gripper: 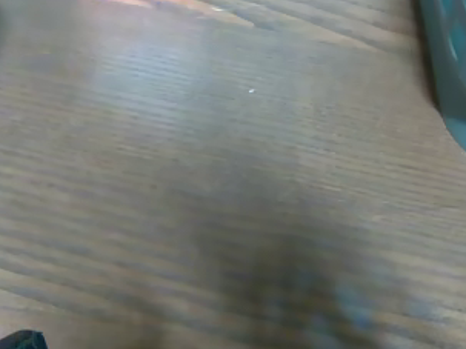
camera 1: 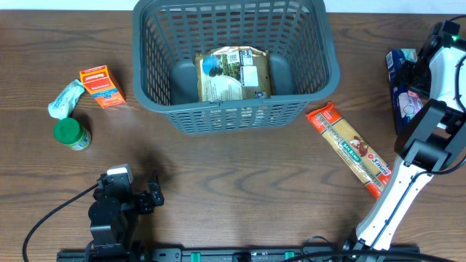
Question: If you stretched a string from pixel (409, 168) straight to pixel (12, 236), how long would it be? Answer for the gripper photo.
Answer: 7.1 inches

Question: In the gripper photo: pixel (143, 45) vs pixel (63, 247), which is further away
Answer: Pixel (143, 45)

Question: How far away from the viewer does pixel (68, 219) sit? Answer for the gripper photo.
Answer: 8.6 inches

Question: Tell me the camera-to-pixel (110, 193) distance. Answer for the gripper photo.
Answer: 8.9 inches

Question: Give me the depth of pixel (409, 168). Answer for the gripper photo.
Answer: 9.5 inches

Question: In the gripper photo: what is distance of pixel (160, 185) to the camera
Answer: 9.0 inches

